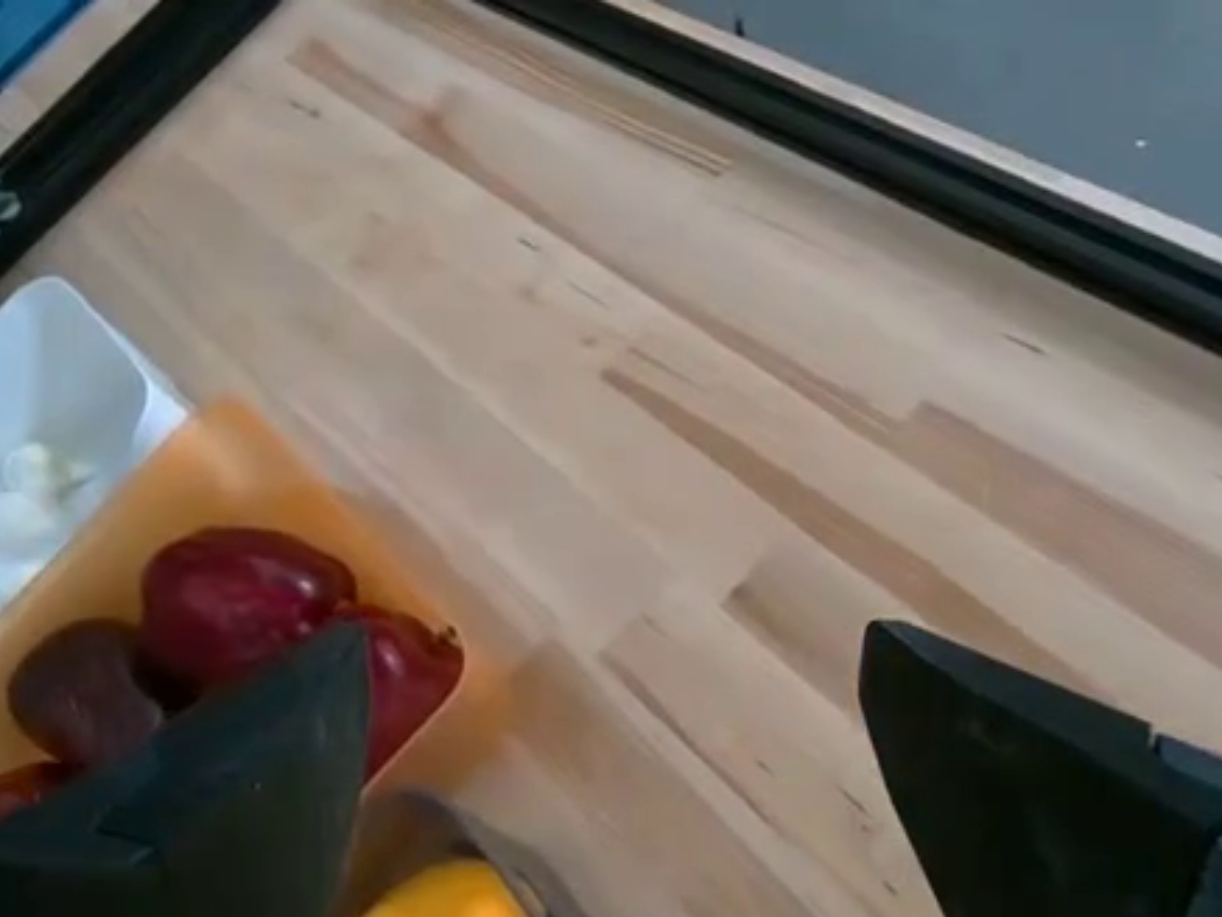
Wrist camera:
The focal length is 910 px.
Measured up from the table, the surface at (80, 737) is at 53 mm.
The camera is 333 mm above the table.
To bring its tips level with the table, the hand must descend 229 mm.
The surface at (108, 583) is 46 mm above the table.
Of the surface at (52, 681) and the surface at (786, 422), the surface at (786, 422) is lower.
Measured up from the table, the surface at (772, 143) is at 0 mm.
